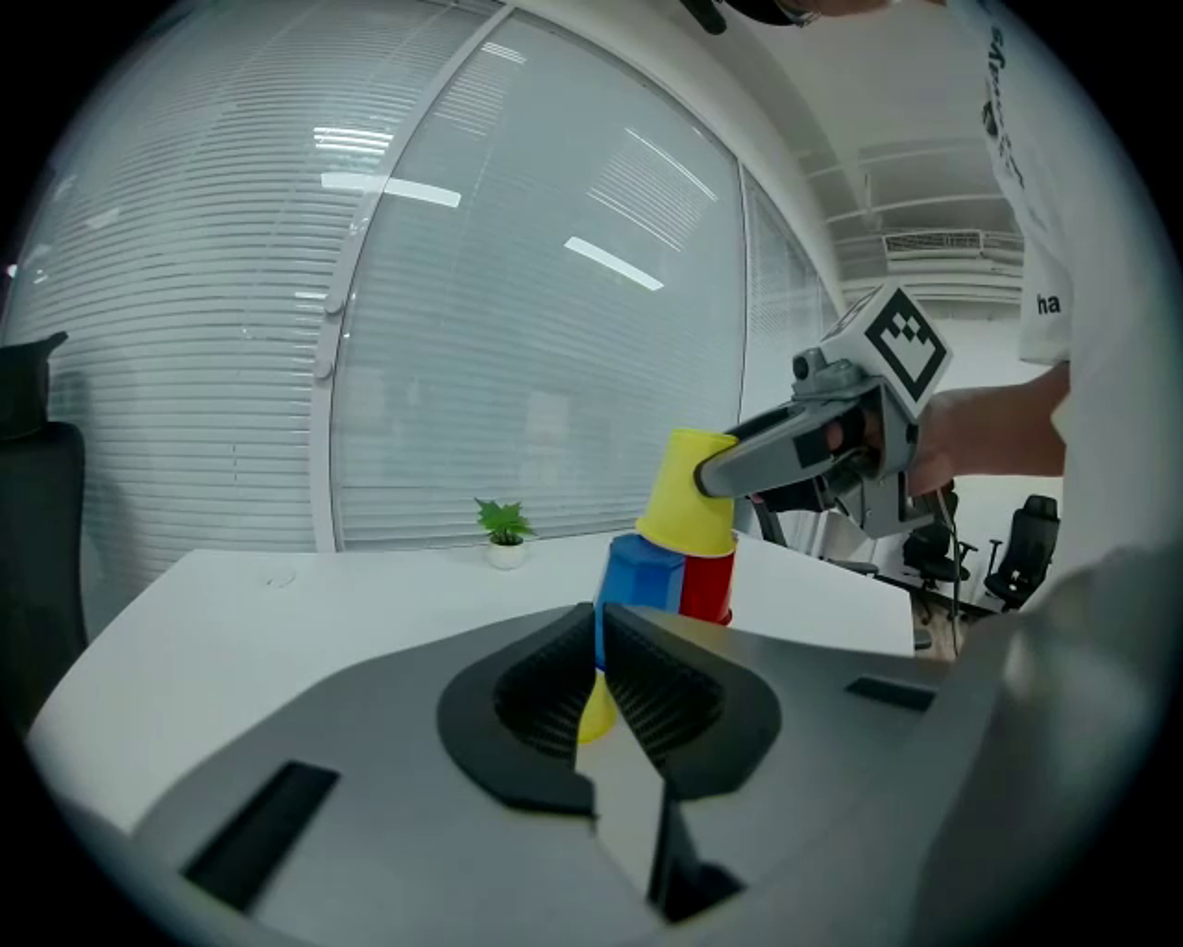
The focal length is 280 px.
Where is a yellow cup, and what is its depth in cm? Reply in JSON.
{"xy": [684, 520], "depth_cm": 16.4}
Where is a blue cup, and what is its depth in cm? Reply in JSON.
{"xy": [642, 574], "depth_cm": 14.8}
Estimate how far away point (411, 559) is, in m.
0.379
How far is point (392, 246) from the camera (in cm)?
31.8
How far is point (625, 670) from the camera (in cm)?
8.8
